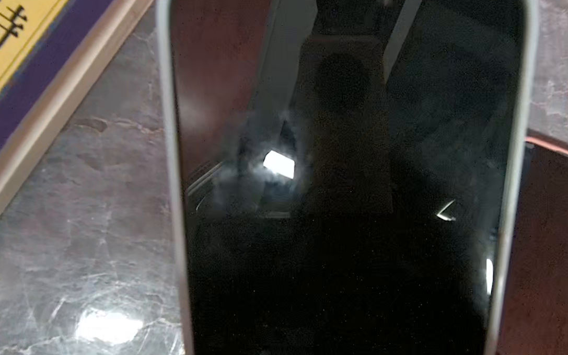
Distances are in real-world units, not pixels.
The vector from the spot at pixel (448, 183) to the spot at pixel (125, 185) has a length of 132mm.
From the spot at pixel (116, 43) to the spot at pixel (147, 208) it is 64mm.
In this image, the depth of the spot at pixel (147, 208) is roughly 159mm.
Taking depth into account, the spot at pixel (15, 215) and the spot at pixel (24, 57) are 58mm apart.
Looking at the spot at pixel (448, 183) and the spot at pixel (125, 185), the one further back is the spot at pixel (125, 185).
The spot at pixel (15, 215) has a depth from the camera of 155mm.
The camera sees the spot at pixel (116, 43) at a depth of 151mm.
